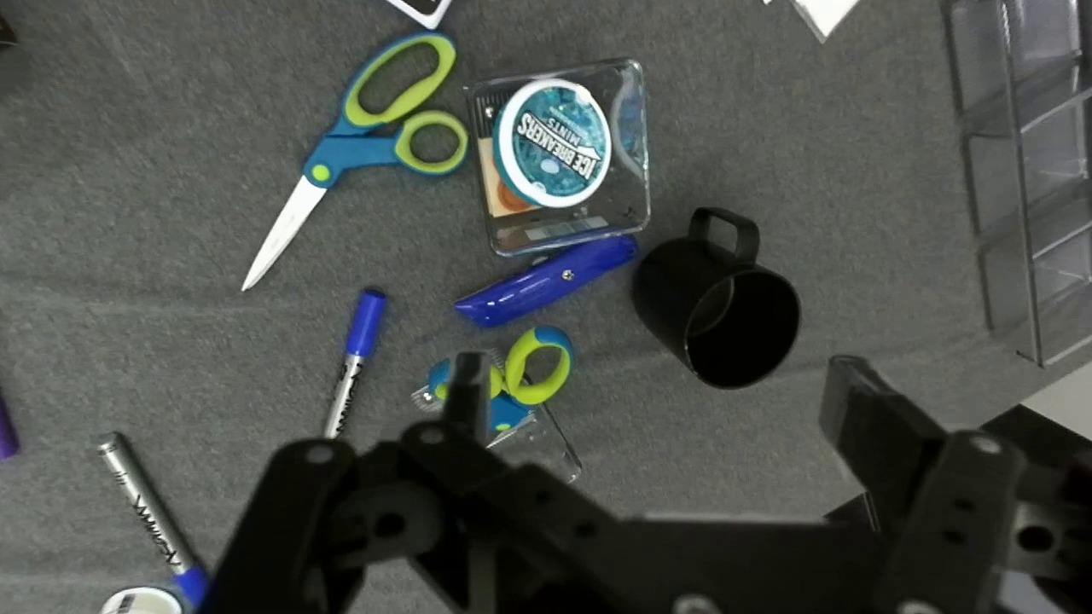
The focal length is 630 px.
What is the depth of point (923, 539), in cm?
8.3
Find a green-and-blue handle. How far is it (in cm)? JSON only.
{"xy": [346, 152], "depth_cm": 39.1}
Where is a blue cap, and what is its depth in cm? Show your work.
Position in the image: (373, 299)
Edges: (356, 355), (376, 290)
Size in pixels = sqrt((376 - 356)^2 + (355 - 290)^2) = 68 px
True size: about 4.8 cm
Distance from the camera = focal length * true size / size in pixels = 630 * 4.8 / 68 = 44.5 cm
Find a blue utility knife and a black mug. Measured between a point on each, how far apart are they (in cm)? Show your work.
Blue utility knife: pixel (532, 288), depth: about 45.1 cm
Black mug: pixel (722, 329), depth: about 46.7 cm
Gap across the image: about 14.4 cm
Depth gap = 46.7 - 45.1 = 1.6 cm
Total distance = sqrt(gap across the image^2 + depth gap^2) = sqrt(14.4^2 + 1.6^2) = 14.5 cm
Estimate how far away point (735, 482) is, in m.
0.59
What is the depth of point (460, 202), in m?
0.43
